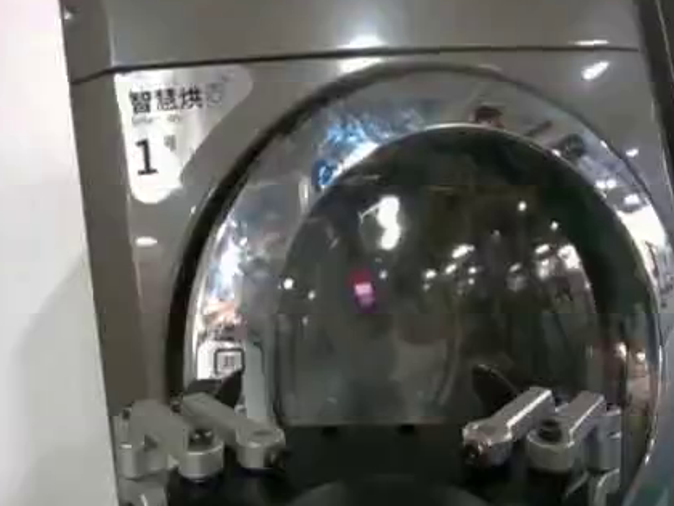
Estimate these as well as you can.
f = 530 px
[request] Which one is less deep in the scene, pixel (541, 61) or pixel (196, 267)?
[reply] It looks like pixel (196, 267) is nearer.
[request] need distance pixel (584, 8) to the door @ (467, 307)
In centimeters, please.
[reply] Around 39.2 cm, point to point.
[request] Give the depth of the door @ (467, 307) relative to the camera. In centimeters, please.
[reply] Around 60.1 cm.
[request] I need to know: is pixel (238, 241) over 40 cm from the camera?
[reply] Yes.
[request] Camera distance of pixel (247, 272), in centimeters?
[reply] 50.5 cm.
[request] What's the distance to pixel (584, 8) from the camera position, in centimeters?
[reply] Pixel (584, 8) sits about 64.1 cm away.
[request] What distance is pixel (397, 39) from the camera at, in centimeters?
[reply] Somewhere near 57.6 cm.
